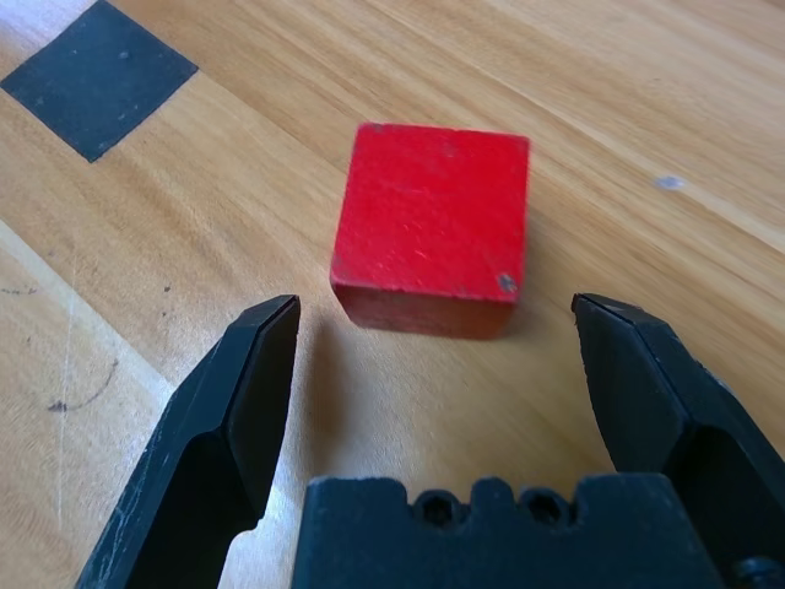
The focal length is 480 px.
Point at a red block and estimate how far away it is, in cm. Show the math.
Location: (429, 252)
Opposite edges: (340, 221), (524, 239)
Apparent size = √((524 - 340)² + (239 - 221)²) = 185 px
Physical size ≈ 4.0 cm
Distance = focal length · physical size / apparent size = 480 · 4.0 / 185 = 10.4 cm
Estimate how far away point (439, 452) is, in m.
0.13
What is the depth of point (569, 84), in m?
0.16
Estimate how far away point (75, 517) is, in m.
0.13
